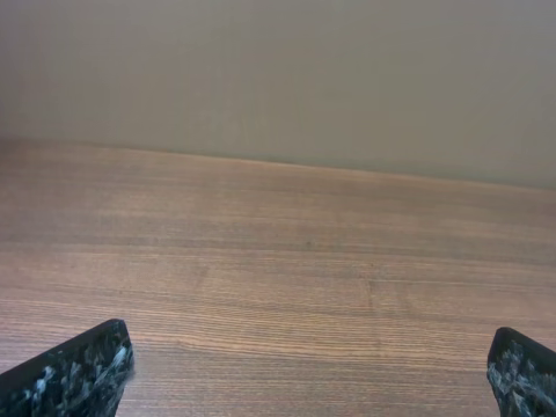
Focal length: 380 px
> Work out how far point x=496, y=372 is from the camera's viewpoint. (Unit: millimetres) Answer in a sentence.
In camera coordinates, point x=496, y=372 has a depth of 88 mm.
> Find the distance between point x=94, y=265 and the camera. (Unit: millimetres) Answer in a sentence.
From the lens, point x=94, y=265 is about 382 mm away.
> Please tell me the depth of point x=185, y=243 as seen from the camera. (Unit: millimetres) Answer in a sentence.
The z-distance from the camera to point x=185, y=243 is 421 mm.
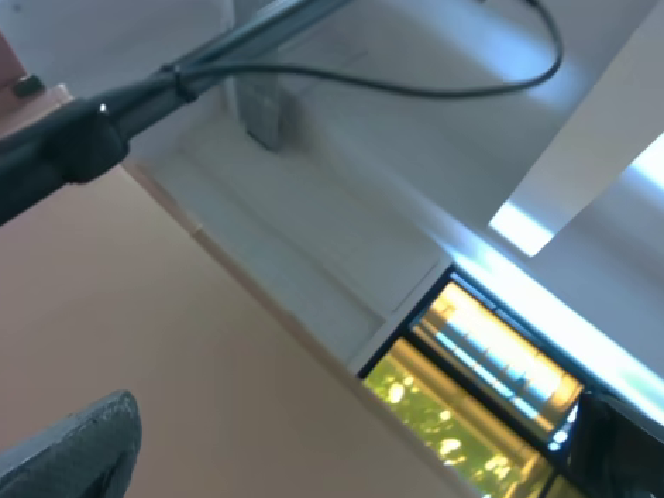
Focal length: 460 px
> Work out how far point x=653, y=373 is from the camera's viewpoint. (Unit: millimetres) Answer in a sentence.
In camera coordinates, point x=653, y=373 has a depth of 2451 mm.
> Find the distance between point x=303, y=57 and the camera. (Unit: millimetres) Answer in a sentence.
From the lens, point x=303, y=57 is about 3098 mm away.
> Please tell me the depth of point x=130, y=322 as seen from the camera. (Unit: millimetres) Answer in a sentence.
The z-distance from the camera to point x=130, y=322 is 947 mm.
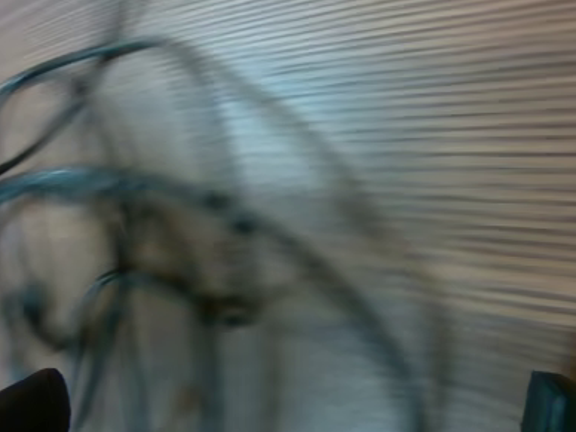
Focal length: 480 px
> Work out how far point x=40, y=20 is from the camera's viewpoint. (Unit: millimetres) Answer in a sentence.
In camera coordinates, point x=40, y=20 has a depth of 223 mm.
> Find the distance between point x=77, y=175 and the camera. (Unit: millimetres) Answer in a sentence.
From the lens, point x=77, y=175 is about 208 mm away.
> Please tell me the depth of point x=352, y=73 as seen from the camera. (Unit: millimetres) Answer in a sentence.
The z-distance from the camera to point x=352, y=73 is 126 mm.
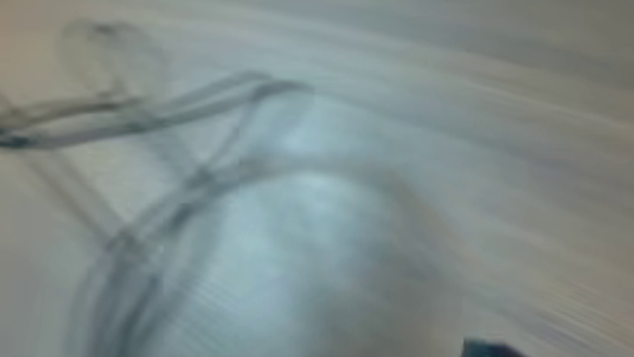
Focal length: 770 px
> Work out how far point x=374, y=322 is from the camera's viewpoint. (Unit: millimetres) Answer in a sentence.
In camera coordinates, point x=374, y=322 has a depth of 309 mm.
> Find the distance between point x=471, y=161 and the camera. (Unit: millimetres) Answer in a sentence.
From the lens, point x=471, y=161 is about 321 mm away.
> Please tell me the depth of point x=597, y=72 as seen from the camera. (Unit: millimetres) Answer in a sentence.
The z-distance from the camera to point x=597, y=72 is 314 mm.
